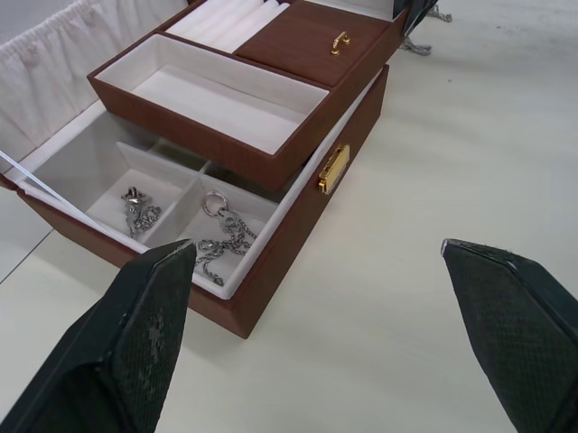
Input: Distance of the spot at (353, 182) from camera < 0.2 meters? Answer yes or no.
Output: no
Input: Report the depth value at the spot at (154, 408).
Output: 0.069 meters or so.
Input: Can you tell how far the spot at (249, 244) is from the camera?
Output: 0.244 meters or so.
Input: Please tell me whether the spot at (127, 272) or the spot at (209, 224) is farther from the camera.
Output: Farther: the spot at (209, 224)
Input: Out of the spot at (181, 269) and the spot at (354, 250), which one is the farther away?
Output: The spot at (354, 250).
